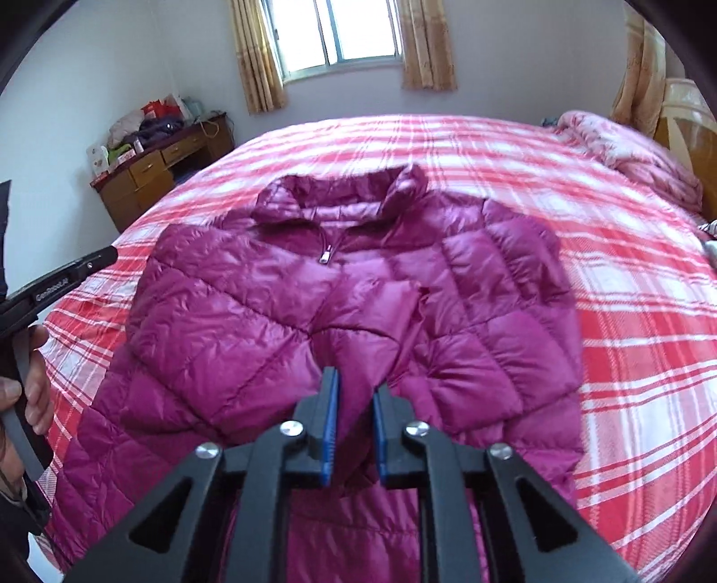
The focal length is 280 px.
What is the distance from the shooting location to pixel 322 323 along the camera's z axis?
152 mm

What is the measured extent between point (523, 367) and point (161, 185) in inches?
81.73

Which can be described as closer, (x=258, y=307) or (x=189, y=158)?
(x=258, y=307)

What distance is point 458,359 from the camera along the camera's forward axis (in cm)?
15.7

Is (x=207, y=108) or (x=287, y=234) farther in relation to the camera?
(x=207, y=108)

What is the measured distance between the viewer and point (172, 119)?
4.788ft

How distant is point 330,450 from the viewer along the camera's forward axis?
75 millimetres

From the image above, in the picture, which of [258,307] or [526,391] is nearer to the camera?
[526,391]

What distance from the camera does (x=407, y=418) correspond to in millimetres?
86

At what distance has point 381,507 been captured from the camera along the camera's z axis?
4.32 inches

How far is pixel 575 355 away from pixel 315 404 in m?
0.163

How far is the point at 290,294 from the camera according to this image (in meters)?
0.182

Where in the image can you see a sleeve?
(368,314)

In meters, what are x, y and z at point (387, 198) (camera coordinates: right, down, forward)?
(0.037, -0.105, 0.254)

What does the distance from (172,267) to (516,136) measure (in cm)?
96.4

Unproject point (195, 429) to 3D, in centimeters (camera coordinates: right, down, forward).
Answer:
(-9.8, 7.8, 14.1)

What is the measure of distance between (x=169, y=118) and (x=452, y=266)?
2443 millimetres

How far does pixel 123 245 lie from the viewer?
1.544 ft
